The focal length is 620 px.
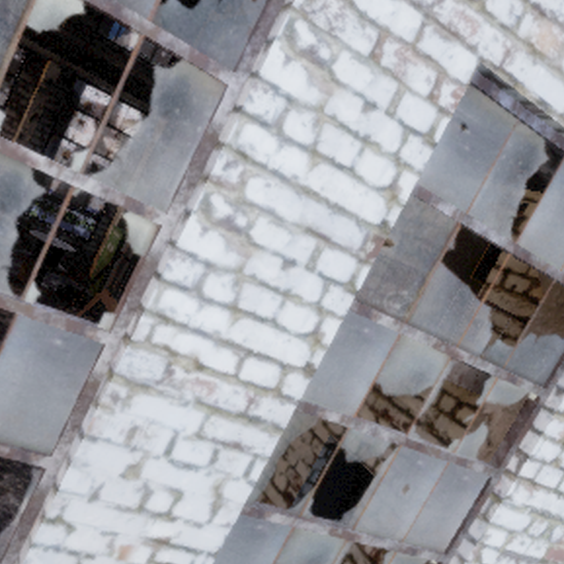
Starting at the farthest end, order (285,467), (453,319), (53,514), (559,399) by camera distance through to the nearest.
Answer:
(285,467) → (453,319) → (559,399) → (53,514)

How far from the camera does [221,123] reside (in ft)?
14.3

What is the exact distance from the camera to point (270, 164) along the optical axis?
447 centimetres

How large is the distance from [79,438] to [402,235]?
7.33 meters

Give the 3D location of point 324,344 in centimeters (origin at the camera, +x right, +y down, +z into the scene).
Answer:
(30, 51, 518)

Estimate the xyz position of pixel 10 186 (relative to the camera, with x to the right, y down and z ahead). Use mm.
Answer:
(-9410, -3294, 20339)

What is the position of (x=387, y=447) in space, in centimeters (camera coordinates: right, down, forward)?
(142, 239, 928)

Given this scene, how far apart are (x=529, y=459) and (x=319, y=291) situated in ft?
11.0

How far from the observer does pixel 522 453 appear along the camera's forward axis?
687 cm

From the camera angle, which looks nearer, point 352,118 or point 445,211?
point 352,118

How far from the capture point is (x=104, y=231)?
22367 millimetres

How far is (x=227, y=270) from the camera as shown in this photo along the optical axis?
456 cm

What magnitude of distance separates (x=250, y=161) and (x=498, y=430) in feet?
16.1

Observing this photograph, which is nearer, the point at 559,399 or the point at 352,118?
the point at 352,118

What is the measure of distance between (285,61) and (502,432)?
17.0 feet

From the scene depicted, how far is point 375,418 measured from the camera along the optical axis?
9.65 m

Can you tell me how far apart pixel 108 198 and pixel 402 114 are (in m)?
2.29

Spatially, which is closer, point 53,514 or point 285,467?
point 53,514

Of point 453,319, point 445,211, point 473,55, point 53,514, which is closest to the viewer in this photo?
point 53,514

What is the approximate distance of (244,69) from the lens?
434cm

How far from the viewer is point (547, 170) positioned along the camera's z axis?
7038mm

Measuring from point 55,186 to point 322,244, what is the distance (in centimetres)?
3830

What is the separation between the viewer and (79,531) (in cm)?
462
